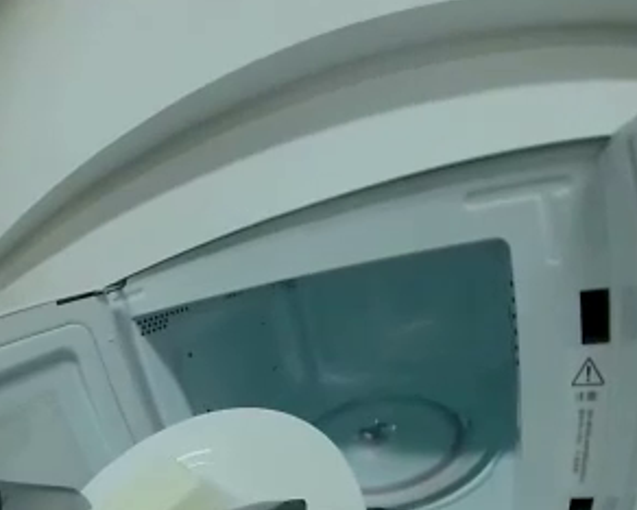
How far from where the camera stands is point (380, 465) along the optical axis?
243 millimetres

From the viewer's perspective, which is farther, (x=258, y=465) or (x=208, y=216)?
(x=208, y=216)

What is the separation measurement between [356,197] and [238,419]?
11.7 centimetres

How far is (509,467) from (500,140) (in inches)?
9.12

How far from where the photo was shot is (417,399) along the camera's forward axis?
0.352m

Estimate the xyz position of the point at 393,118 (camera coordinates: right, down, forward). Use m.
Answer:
(0.031, -0.058, 0.138)

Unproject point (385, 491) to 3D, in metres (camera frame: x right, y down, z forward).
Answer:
(0.051, 0.180, 0.206)

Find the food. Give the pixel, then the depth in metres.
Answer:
(147, 500), 0.106 metres

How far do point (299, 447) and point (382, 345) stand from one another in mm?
332

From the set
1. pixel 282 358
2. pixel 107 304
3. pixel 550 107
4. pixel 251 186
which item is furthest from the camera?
pixel 282 358

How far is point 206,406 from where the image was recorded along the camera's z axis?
0.320 m

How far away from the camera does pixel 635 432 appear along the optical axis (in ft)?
0.260

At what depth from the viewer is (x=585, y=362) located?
4.10 inches

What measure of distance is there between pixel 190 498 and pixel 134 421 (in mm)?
173

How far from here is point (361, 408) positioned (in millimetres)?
366

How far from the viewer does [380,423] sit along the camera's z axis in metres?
0.316

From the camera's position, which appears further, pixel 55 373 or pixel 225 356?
pixel 225 356

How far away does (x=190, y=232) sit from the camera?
0.204 m

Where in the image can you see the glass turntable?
(389,434)
